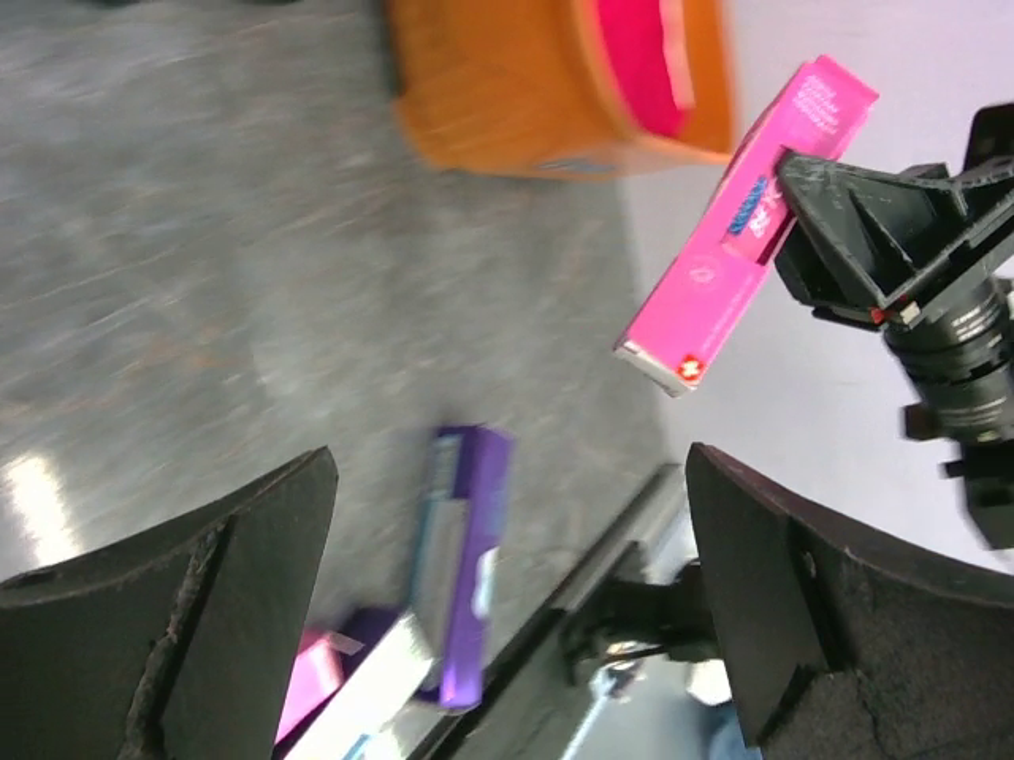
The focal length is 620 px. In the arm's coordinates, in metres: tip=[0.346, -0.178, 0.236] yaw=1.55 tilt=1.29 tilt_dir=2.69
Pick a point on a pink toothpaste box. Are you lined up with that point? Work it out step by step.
Pink toothpaste box: at (674, 339)
Spot straight below the gripper: (99, 480)
Error right in the image ≈ 0.118 m
Error up in the image ≈ 0.054 m
Image right, in the arm's axes = (cos(yaw), sin(yaw)) = (cos(1.55), sin(1.55)) = (0.021, 1.000)
Image up, in the arm's axes = (-sin(yaw), cos(yaw)) = (-1.000, 0.021)
Move = error right × image right + error up × image up = 0.118 × (0.021, 1.000) + 0.054 × (-1.000, 0.021) = (-0.052, 0.119) m
New position = tip + move = (0.346, -0.178) + (-0.052, 0.119) = (0.294, -0.059) m
Length of the move = √((-0.052)² + 0.119²) = 0.130 m
Lined up (within 0.02 m)? 0.130 ≥ 0.02, so no
